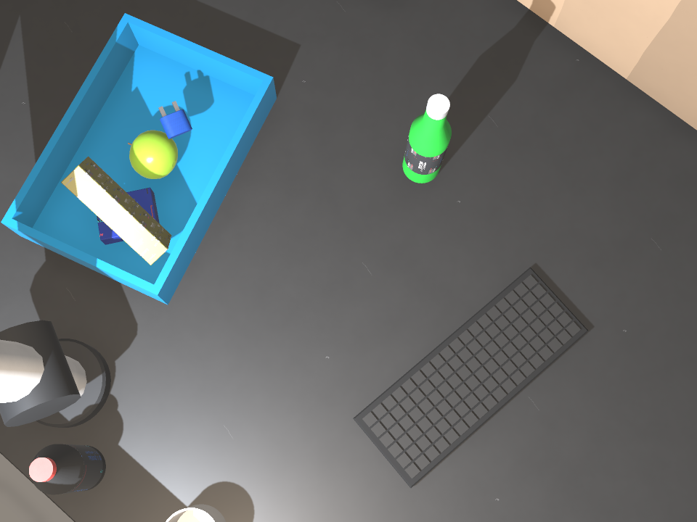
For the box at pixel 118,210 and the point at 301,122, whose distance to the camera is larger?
point at 301,122
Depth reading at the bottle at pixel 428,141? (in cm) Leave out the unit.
114
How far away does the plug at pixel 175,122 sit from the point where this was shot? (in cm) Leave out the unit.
122
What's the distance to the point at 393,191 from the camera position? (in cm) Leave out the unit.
129
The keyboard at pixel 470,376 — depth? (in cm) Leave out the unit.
120
